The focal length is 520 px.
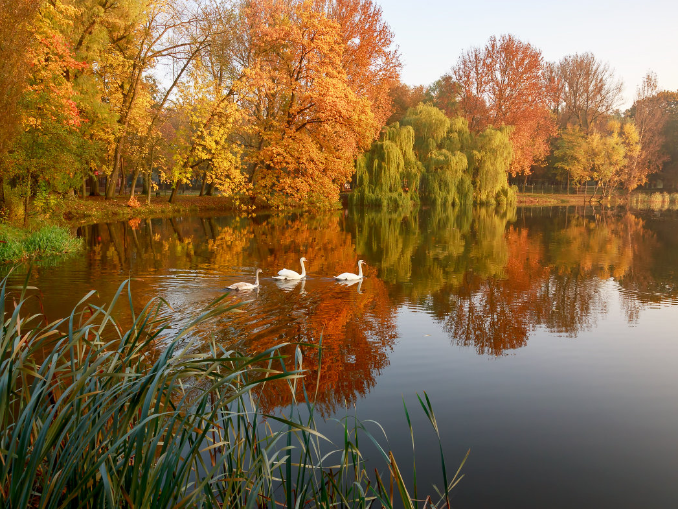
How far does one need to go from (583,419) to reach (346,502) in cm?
369

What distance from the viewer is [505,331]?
8.42m

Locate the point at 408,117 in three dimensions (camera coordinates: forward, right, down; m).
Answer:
(39.36, 5.28, -10.41)

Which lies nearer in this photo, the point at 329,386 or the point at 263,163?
the point at 329,386

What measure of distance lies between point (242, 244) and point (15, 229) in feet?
22.0

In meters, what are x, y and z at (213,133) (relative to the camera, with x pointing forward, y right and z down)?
(30.07, -7.34, -7.04)

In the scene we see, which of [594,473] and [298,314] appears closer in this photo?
[594,473]

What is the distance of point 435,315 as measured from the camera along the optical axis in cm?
934

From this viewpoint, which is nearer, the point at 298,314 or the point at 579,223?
the point at 298,314

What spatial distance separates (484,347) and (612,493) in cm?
351

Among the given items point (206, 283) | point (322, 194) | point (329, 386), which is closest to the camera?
point (329, 386)

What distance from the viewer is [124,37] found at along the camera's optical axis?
95.5 ft

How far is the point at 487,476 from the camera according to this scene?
4.32 m

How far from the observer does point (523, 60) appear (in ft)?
153

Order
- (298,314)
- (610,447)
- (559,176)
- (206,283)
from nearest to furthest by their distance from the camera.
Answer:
(610,447) < (298,314) < (206,283) < (559,176)

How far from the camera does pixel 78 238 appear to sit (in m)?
16.0

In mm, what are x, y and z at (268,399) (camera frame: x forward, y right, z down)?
(5395, -740, 1520)

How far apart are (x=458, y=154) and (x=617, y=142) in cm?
2271

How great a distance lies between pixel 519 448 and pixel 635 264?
12.6 metres

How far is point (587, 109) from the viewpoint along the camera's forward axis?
186ft

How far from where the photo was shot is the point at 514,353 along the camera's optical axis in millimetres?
7395

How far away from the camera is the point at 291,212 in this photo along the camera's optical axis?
3382 centimetres

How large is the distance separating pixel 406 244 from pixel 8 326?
1680 centimetres
